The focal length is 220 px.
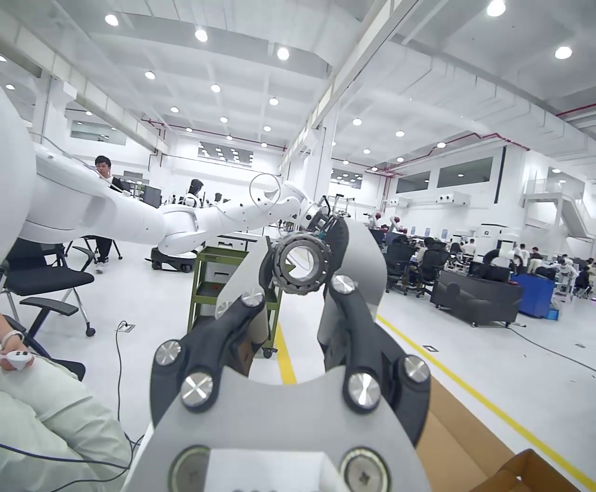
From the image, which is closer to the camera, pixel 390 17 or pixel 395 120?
pixel 390 17

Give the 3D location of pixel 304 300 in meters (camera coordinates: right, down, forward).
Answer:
(0.194, 0.868, 2.999)

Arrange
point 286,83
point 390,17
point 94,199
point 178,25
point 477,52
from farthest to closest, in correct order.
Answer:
point 286,83 > point 178,25 > point 477,52 > point 390,17 > point 94,199

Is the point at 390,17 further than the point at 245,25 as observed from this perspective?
No

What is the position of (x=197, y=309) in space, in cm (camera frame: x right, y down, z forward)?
(-79.5, 63.1, 189.7)

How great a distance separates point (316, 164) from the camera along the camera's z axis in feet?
15.556

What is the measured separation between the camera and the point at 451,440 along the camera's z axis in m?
0.403

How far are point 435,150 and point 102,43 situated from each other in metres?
7.391

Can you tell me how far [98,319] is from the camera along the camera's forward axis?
1.801 metres

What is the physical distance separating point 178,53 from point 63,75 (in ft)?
7.674

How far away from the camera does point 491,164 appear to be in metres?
4.729

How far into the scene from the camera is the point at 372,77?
3343 mm

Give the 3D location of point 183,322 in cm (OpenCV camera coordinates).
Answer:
(-97.1, 79.4, 201.7)

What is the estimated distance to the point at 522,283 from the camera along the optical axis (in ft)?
10.567

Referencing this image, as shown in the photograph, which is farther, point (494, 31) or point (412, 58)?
point (412, 58)

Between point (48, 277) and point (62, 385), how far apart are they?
1168mm

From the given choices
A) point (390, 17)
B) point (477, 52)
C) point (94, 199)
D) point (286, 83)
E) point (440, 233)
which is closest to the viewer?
point (94, 199)

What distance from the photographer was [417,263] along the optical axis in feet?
12.653

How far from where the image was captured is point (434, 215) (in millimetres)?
5631

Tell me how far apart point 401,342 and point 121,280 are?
3.264 meters

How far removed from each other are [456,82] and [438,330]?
341.8cm

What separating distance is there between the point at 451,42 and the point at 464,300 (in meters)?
3.344

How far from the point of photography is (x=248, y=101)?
16.461 feet
